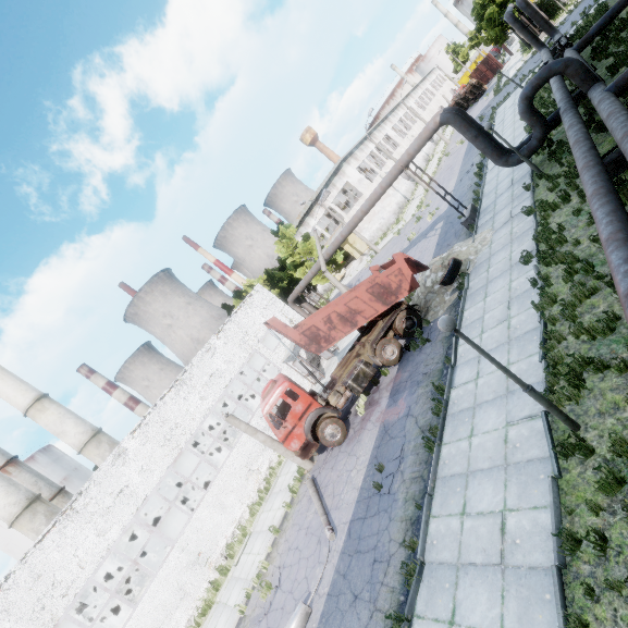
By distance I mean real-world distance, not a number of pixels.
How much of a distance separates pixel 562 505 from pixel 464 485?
89.4 inches

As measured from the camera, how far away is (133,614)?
1452cm

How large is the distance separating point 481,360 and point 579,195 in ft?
21.9

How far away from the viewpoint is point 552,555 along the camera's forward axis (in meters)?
5.70

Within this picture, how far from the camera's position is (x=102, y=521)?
15.6 m

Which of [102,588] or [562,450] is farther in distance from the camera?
[102,588]

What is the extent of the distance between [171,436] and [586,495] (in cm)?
1845

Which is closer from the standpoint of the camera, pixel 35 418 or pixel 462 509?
pixel 462 509

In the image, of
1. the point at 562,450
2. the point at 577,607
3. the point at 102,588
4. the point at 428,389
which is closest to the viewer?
the point at 577,607

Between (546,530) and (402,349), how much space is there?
32.5 ft

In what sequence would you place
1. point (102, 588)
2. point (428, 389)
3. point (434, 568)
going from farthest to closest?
point (102, 588) → point (428, 389) → point (434, 568)

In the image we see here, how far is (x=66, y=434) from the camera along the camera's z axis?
31857mm

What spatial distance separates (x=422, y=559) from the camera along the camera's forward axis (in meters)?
7.62

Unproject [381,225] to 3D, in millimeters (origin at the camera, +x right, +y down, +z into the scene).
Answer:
(8525, -11195, 45433)

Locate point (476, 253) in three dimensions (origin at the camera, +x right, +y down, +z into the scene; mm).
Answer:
(7426, -2770, 16474)

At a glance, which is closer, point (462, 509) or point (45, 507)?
point (462, 509)

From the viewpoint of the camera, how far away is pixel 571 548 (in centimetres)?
544

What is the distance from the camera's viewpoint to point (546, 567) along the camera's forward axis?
18.5ft

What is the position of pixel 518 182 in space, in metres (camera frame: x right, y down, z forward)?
(10.21, -6.56, 18.15)

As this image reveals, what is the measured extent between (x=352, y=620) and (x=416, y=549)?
2384 mm

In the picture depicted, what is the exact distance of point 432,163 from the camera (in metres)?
52.1

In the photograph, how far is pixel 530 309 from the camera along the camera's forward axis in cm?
1048

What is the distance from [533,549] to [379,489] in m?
5.03
